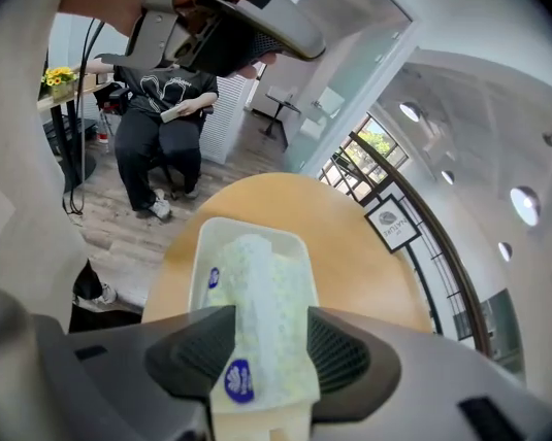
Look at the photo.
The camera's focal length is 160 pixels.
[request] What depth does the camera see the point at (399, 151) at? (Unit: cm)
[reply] Roughly 426.0cm
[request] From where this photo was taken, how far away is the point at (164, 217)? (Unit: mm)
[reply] Roughly 939mm
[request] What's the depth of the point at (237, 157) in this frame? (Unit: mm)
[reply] Roughly 1895mm
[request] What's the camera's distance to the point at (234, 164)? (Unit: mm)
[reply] Roughly 1762mm
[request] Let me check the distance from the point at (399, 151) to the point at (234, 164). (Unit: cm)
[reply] Roughly 548.8cm
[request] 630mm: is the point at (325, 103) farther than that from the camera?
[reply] Yes
